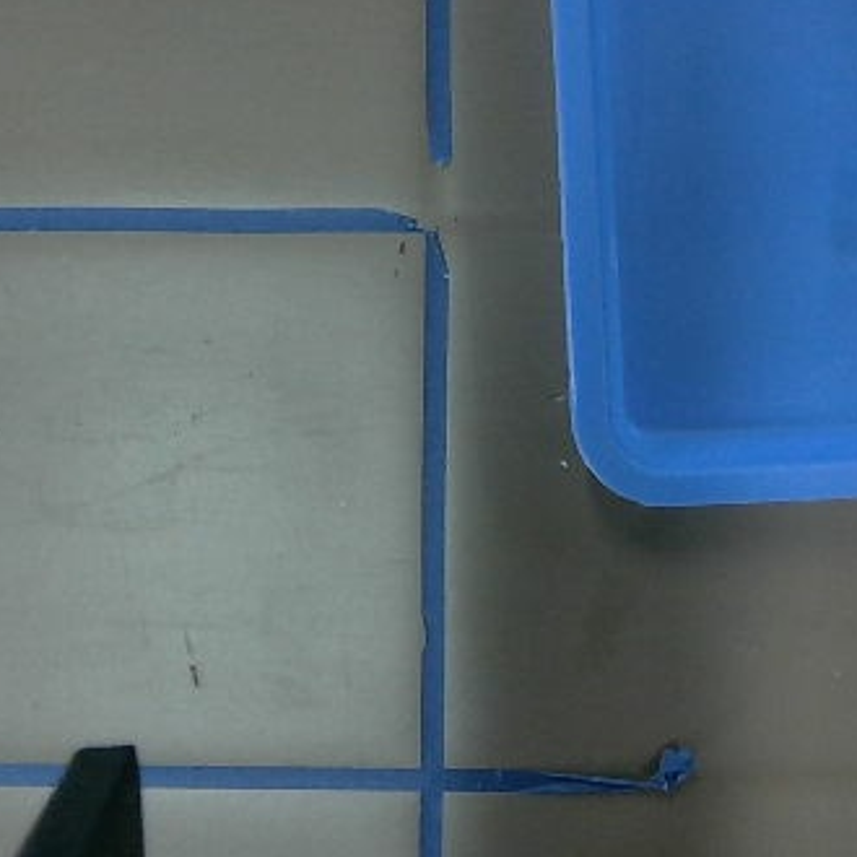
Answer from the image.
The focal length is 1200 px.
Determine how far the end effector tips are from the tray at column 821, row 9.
16.0 in

